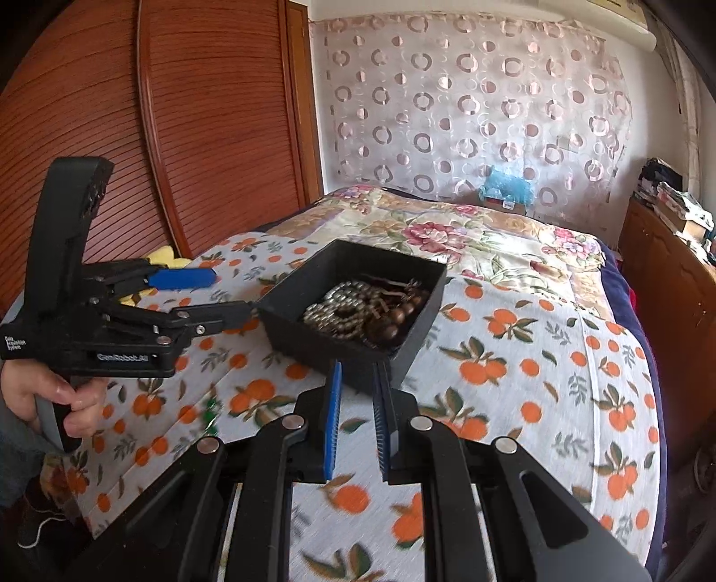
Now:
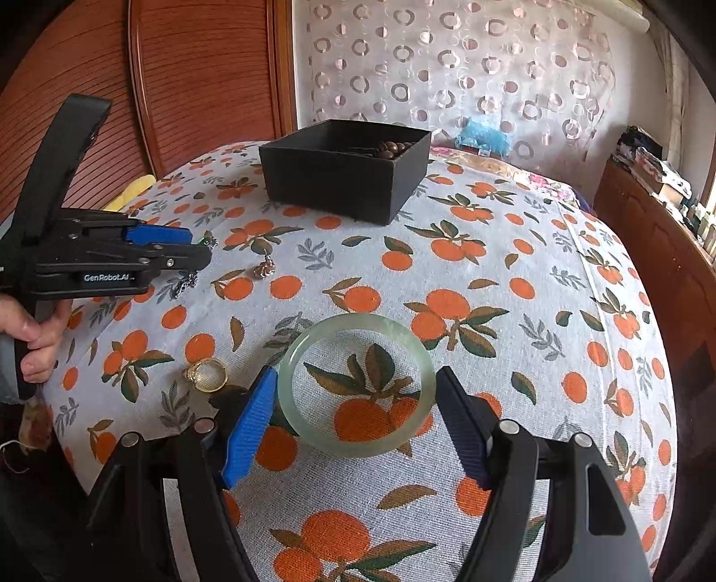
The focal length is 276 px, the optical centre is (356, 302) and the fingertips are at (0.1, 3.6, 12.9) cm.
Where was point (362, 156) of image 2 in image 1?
[360, 344]
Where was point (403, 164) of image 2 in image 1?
[404, 350]
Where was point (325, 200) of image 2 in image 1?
[325, 366]
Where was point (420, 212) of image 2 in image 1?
[427, 376]
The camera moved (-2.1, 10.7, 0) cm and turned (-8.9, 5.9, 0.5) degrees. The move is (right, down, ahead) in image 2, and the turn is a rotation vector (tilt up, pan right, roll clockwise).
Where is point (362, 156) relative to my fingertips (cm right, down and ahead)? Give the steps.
In image 1: (360, 344)
Lens distortion: too large to triangulate
Estimated depth ≈ 17.9 cm
Right of the camera ≈ 0.4 cm
Down from the camera ≈ -10.5 cm
From the fingertips = (right, down, depth) - fingertips = (0.4, -10.5, 17.9) - (0.1, 3.6, 12.9) = (0.3, -14.1, 5.0) cm
Between the fingers? no
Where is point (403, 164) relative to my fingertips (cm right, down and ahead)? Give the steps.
In image 1: (404, 350)
Lens distortion: too large to triangulate
Estimated depth ≈ 19.3 cm
Right of the camera ≈ 3.6 cm
Down from the camera ≈ -10.6 cm
From the fingertips = (right, down, depth) - fingertips = (3.6, -10.6, 19.3) - (0.1, 3.6, 12.9) = (3.5, -14.2, 6.4) cm
Between the fingers? no
